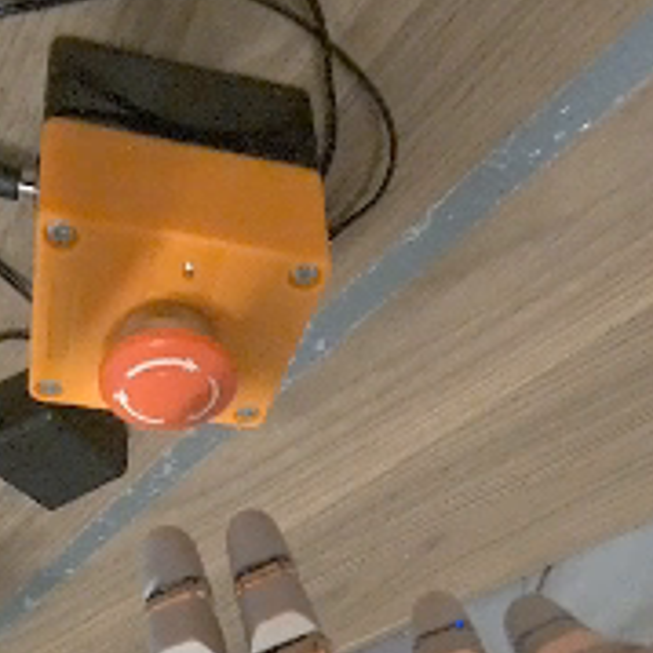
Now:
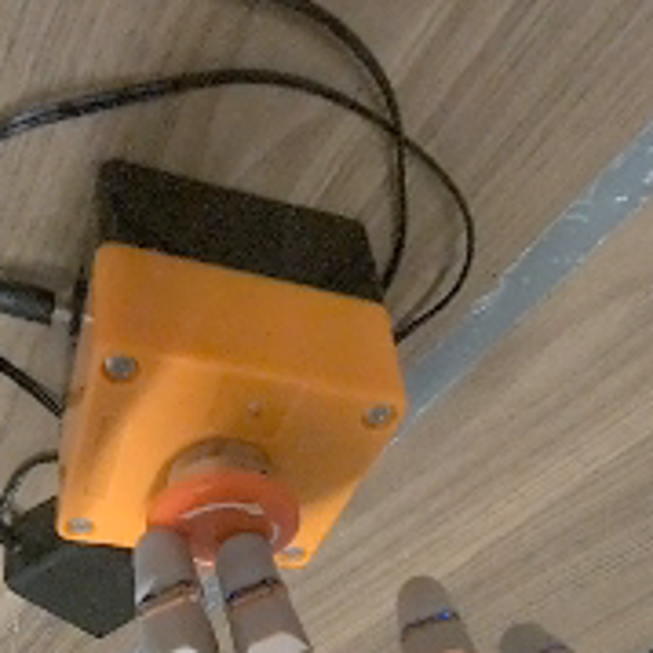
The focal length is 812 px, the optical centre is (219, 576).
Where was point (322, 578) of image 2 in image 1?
[264, 471]
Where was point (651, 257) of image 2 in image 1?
[559, 207]
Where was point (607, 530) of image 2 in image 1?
[512, 450]
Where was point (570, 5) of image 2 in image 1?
out of view
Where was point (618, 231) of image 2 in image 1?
[532, 181]
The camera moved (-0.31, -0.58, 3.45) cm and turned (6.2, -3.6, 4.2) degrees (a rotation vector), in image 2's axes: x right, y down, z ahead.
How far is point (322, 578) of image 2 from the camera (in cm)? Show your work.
Match in image 1: (264, 471)
Lens distortion: small, but non-square pixels can throw off triangulation
Depth: about 33.0 cm
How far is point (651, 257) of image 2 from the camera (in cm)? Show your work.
Match in image 1: (559, 207)
Lens distortion: small, but non-square pixels can throw off triangulation
Depth: about 22.3 cm
